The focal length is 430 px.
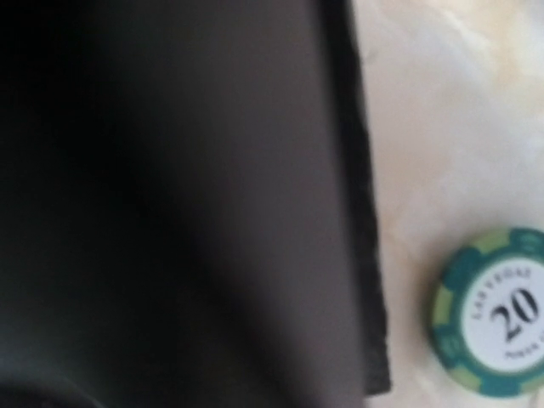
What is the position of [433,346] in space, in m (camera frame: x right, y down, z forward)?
(0.037, 0.032, 0.090)

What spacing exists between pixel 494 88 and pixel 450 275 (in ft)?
0.146

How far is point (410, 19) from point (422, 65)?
11 millimetres

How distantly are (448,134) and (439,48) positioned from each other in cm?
2.0

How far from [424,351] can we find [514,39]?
7.7 cm

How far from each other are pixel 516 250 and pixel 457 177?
0.069 feet

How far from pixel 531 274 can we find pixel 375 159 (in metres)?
0.044

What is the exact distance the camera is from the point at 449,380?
9.6 cm

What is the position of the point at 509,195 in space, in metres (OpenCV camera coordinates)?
(0.056, -0.002, 0.093)

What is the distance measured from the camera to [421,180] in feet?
0.308

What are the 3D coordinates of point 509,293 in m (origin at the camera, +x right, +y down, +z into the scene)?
(0.054, 0.020, 0.088)

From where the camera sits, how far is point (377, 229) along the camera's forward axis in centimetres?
9.5

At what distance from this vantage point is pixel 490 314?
3.46 inches

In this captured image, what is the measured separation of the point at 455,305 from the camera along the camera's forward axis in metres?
0.088

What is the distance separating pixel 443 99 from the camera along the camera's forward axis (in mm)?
93

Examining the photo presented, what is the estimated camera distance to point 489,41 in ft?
0.301

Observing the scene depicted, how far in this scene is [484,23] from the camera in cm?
9.1

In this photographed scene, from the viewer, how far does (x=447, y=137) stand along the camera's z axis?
0.306ft
